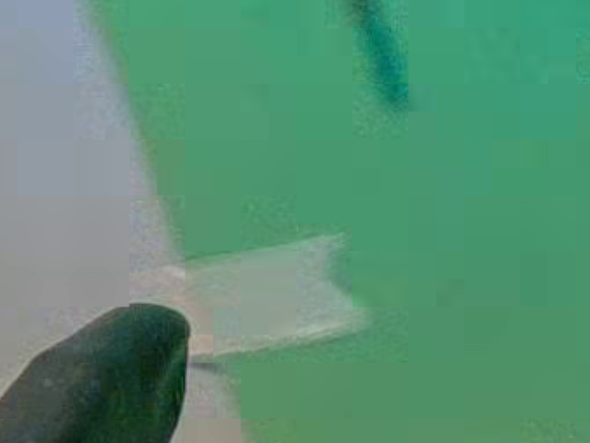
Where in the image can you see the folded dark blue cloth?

not visible

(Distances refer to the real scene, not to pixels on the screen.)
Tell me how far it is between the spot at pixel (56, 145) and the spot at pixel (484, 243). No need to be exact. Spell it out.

eighteen centimetres

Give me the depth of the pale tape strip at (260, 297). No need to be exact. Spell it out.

thirty-one centimetres

